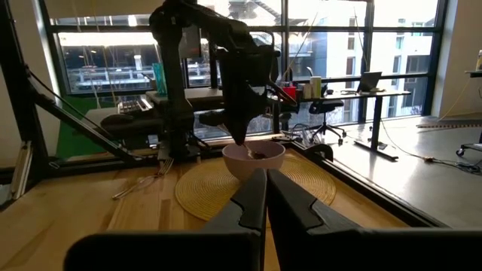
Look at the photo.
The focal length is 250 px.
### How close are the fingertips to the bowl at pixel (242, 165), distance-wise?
approximately 417 millimetres

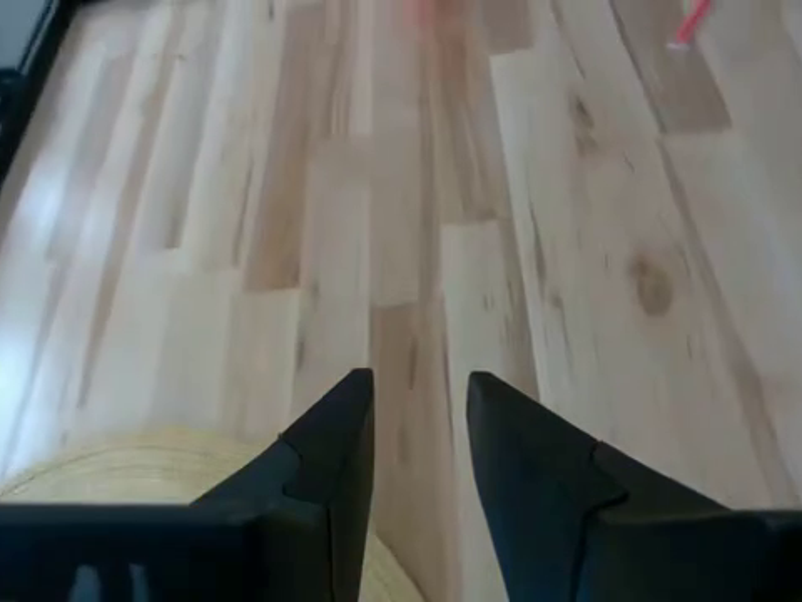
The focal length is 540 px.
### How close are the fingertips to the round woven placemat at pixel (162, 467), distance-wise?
approximately 239 millimetres

